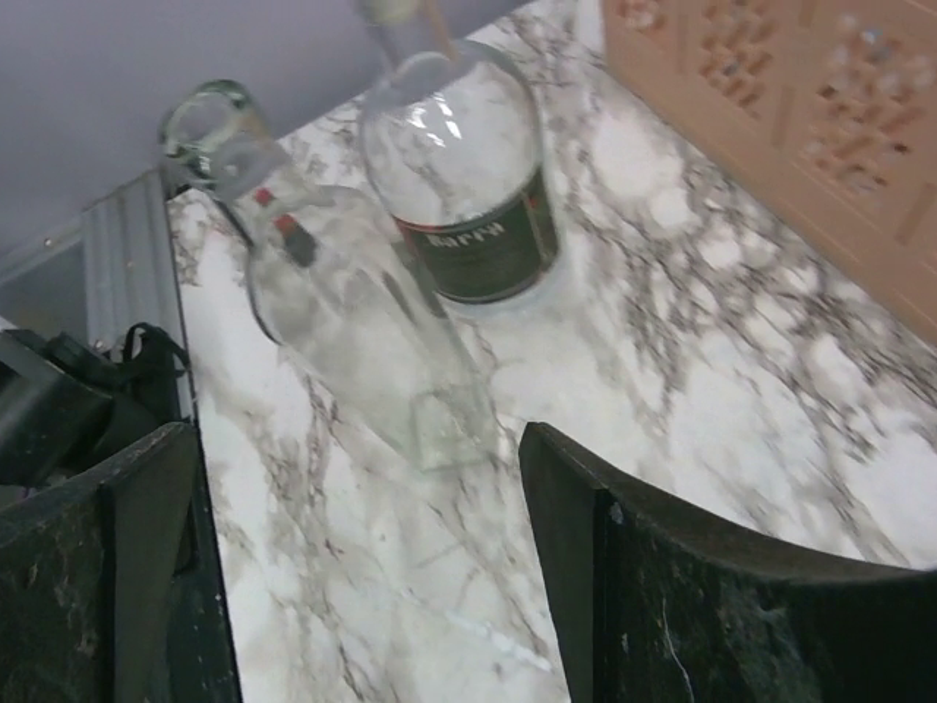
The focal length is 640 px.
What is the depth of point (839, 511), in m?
0.30
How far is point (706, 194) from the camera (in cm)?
39.4
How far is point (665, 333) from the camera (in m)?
0.36
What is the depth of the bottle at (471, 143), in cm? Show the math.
Actual span ≈ 8.7 cm
Endpoints: (363, 161), (541, 133)
Span in the image = √((541 - 363)² + (161 - 133)²) = 180 px
Distance from the camera = focal length × actual span / span in the image = 640 × 8.7 / 180 = 30.9 cm
